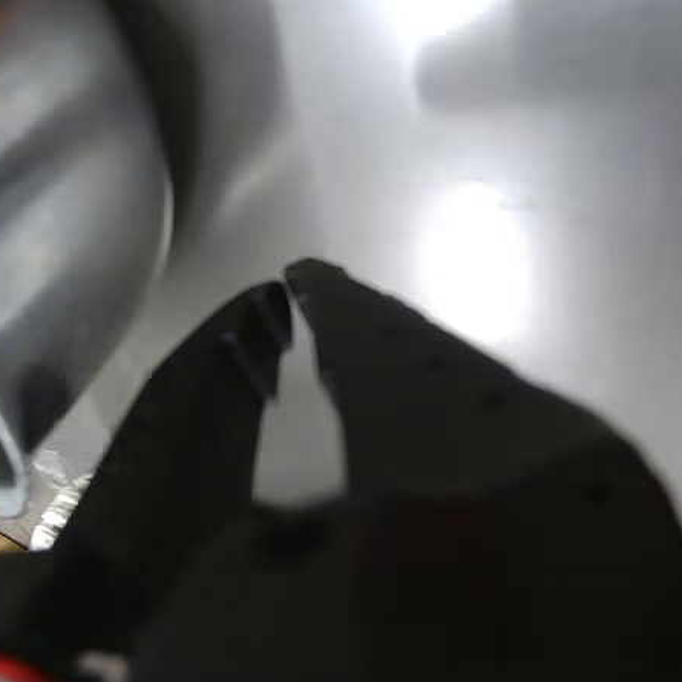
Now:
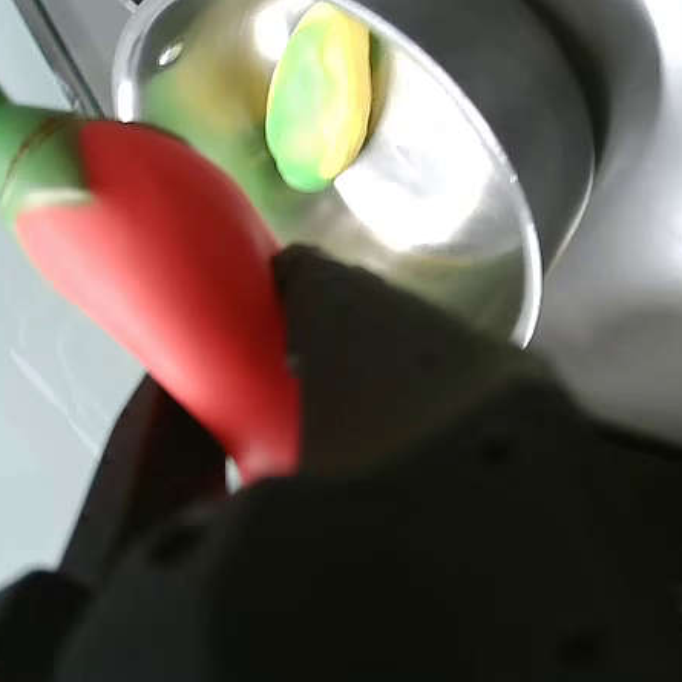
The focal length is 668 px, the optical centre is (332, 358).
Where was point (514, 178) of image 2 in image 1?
out of view
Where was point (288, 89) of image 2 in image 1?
out of view
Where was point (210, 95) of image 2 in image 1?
out of view
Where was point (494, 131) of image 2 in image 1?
out of view
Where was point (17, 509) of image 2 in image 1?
out of view
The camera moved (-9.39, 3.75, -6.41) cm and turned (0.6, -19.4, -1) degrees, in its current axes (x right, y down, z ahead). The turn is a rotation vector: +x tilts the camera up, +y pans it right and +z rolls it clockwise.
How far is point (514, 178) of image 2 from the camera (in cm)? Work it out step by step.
In image 1: out of view, so can't triangulate
Estimated depth: about 18.5 cm
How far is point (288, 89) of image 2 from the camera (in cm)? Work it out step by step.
In image 1: out of view, so can't triangulate
Estimated depth: about 29.3 cm
